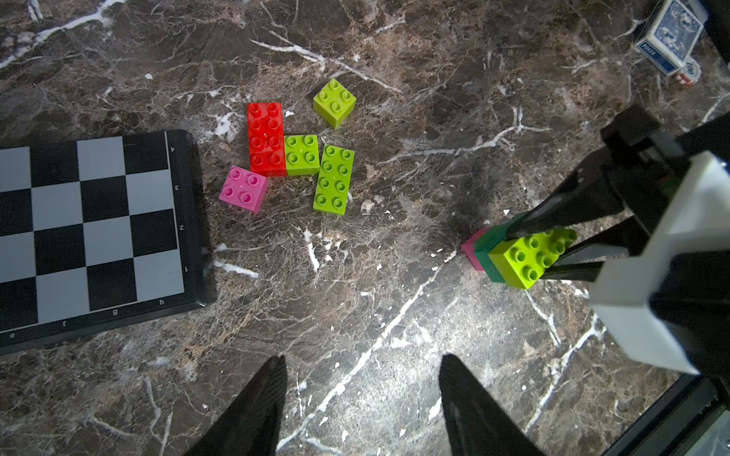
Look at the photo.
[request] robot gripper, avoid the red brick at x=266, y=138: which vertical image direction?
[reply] down
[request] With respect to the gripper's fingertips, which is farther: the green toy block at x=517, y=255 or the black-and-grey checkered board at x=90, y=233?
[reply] black-and-grey checkered board
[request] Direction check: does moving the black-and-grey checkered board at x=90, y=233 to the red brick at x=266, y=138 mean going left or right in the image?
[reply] right
